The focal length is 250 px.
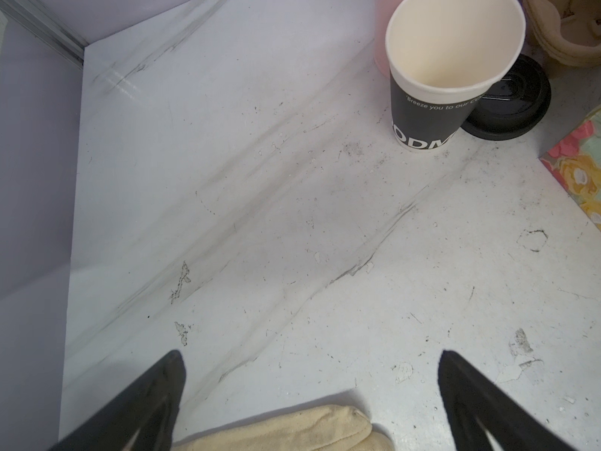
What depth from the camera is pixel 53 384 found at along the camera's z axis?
338 millimetres

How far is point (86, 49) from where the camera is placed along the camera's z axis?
0.458 m

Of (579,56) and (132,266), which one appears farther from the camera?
(132,266)

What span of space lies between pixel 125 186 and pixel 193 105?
14.3cm

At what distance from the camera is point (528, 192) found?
0.756ft

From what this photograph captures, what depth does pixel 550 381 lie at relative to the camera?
0.200m

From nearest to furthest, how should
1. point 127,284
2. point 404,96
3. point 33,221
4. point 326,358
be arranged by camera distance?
point 404,96 < point 326,358 < point 127,284 < point 33,221

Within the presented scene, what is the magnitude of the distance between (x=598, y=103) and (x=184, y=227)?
0.459m

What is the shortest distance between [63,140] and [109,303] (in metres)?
0.264

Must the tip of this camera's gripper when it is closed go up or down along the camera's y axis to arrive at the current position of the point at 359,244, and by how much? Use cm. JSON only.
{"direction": "up", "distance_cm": 3.1}

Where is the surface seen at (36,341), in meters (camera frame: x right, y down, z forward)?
(-0.332, 0.136, 0.339)

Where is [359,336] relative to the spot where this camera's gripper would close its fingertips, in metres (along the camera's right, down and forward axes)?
(0.054, 0.053, 0.154)

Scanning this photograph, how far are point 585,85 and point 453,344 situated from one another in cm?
27.1

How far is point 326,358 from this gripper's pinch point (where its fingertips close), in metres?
0.176

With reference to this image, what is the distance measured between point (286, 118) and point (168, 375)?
291mm

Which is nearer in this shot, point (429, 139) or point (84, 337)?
point (429, 139)

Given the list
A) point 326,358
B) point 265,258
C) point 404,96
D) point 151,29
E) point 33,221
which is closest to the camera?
point 404,96

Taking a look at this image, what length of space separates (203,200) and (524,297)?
13.92 inches

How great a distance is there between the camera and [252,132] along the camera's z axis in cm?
33.0

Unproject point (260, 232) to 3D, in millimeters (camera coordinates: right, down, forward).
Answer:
(-47, 7, 300)

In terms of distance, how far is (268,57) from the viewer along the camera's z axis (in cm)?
34.7

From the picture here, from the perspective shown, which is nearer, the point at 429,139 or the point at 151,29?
the point at 429,139

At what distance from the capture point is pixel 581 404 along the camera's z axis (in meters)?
0.192

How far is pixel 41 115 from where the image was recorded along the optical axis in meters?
0.402

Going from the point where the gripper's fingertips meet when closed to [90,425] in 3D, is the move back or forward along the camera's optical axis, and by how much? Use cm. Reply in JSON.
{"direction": "back", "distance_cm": 2.8}

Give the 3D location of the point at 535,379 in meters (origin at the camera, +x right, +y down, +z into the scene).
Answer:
(0.197, 0.121, 0.203)

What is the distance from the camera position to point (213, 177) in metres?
0.333
